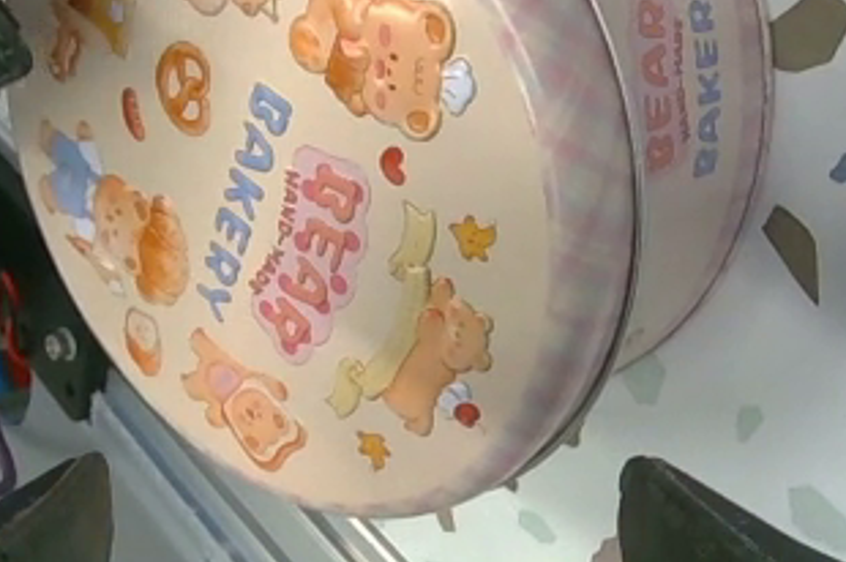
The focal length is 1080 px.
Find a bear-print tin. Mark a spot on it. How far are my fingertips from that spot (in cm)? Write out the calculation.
Where the fingertips would meet: pixel (363, 484), depth ≈ 14.9 cm
Bear-print tin: pixel (391, 17), depth ≈ 14.9 cm
Ahead = object depth - fingertip depth = 14.9 - 14.9 = 0.0 cm
Right of the fingertips ≈ 0.4 cm
Down from the fingertips ≈ -6.5 cm
Straight-line distance = √(ahead² + right² + down²) = √(0.0² + 0.4² + (-6.5)²) = 6.5 cm
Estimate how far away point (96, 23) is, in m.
0.19
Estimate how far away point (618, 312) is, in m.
0.16
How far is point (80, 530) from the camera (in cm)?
13.3
